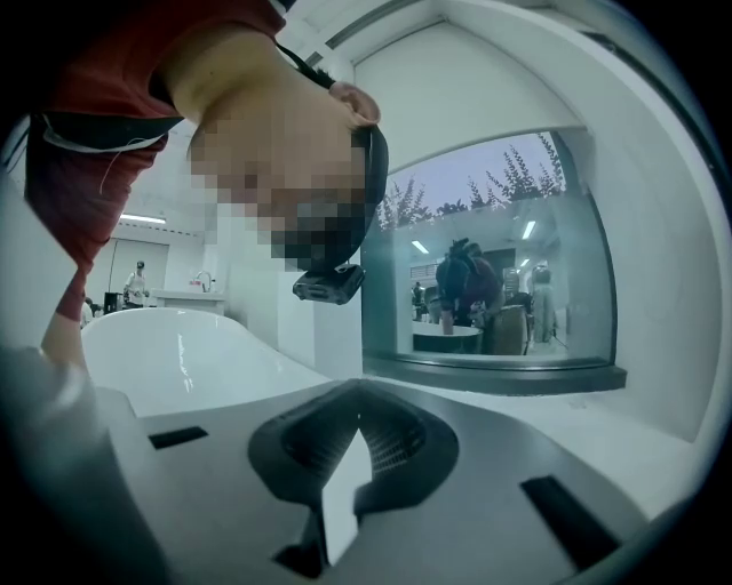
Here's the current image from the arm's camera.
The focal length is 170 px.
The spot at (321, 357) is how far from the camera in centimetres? approx. 43.8 cm
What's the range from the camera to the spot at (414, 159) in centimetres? approx. 43.4 cm
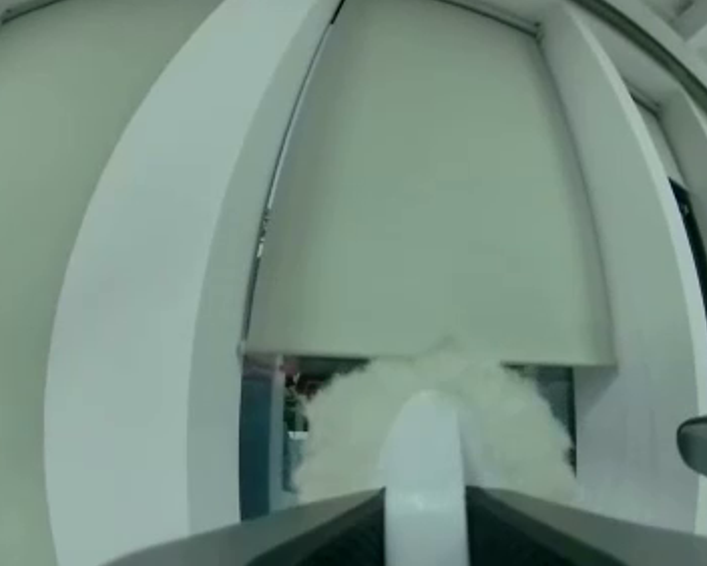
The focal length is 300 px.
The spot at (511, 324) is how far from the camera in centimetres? approx. 51.7 cm
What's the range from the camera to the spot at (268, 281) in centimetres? approx. 51.5 cm
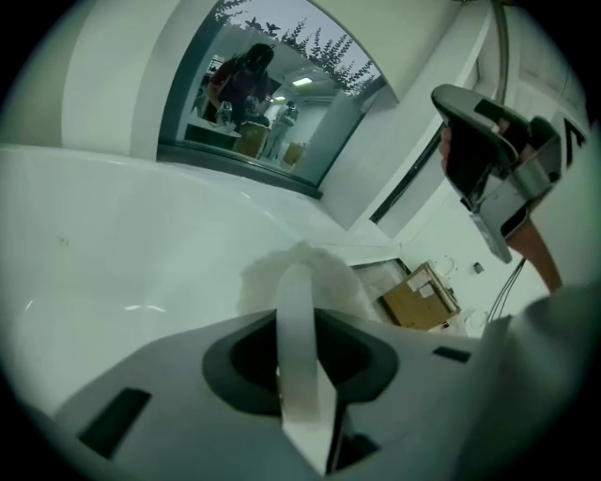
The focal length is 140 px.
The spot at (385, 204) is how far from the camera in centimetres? approx. 125.6 cm
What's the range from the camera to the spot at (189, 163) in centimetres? approx. 41.8 cm
